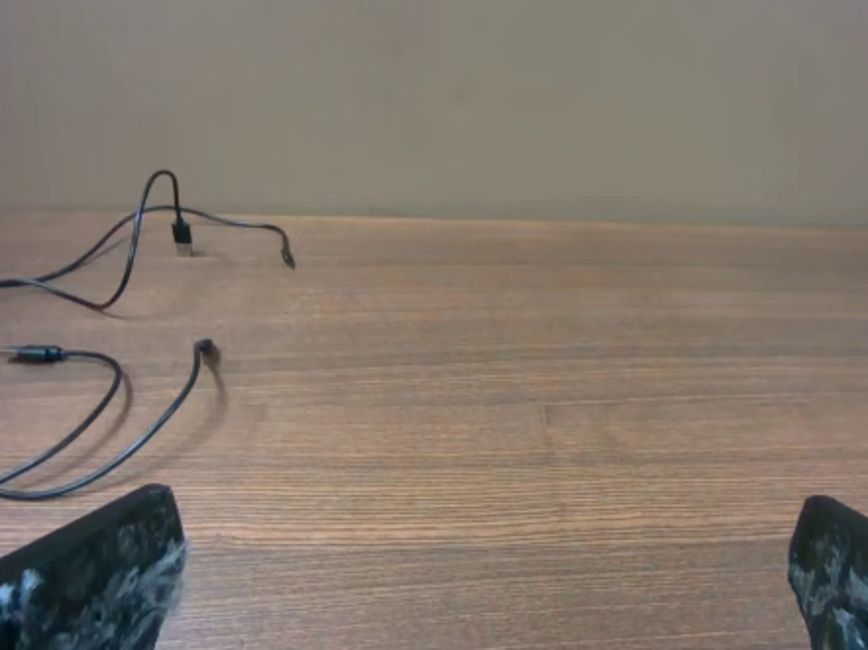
Does the small plug near (26, 354) lie on the left-hand or right-hand side of the gripper?
left
Suppose you drive the end effector forward by 620 millimetres. Would you still come up short of the small plug near (26, 354)?
no
